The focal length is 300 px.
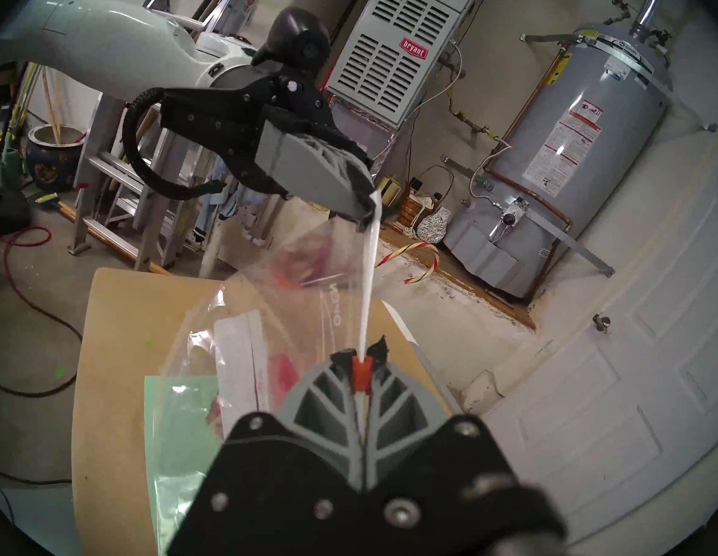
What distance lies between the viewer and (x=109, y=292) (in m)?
0.315

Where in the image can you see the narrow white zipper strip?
(369, 280)

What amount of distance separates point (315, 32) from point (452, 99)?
1904 mm

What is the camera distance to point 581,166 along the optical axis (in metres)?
1.297

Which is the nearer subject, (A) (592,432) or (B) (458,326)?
(A) (592,432)

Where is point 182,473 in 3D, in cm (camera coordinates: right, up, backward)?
(-15.0, -16.5, -22.1)

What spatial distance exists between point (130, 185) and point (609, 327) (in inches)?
81.42

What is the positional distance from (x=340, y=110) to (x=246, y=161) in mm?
1424

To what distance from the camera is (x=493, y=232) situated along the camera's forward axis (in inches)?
58.98

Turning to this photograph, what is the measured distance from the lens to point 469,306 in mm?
1557

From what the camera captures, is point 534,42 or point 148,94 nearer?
point 148,94

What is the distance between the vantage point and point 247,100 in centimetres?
16.9

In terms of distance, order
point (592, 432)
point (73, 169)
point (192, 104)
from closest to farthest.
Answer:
point (192, 104)
point (592, 432)
point (73, 169)

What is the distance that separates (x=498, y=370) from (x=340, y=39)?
211.6cm

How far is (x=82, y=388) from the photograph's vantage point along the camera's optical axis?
0.756ft

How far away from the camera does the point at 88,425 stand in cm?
21.3

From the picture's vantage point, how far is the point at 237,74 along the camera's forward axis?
0.646 feet

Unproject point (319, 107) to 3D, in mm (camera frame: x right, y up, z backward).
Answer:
(-27, 119, -201)
